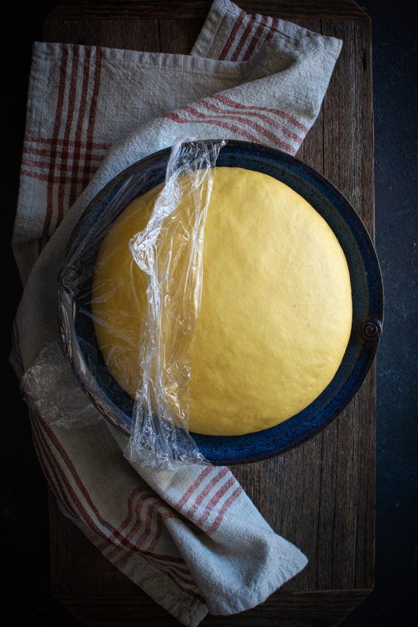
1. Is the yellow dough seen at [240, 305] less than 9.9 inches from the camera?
no
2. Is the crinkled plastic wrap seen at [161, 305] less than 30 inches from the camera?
yes
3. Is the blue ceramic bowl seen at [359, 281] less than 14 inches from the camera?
no
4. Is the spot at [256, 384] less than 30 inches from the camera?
yes
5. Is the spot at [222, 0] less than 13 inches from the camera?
no
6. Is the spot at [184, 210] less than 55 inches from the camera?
yes
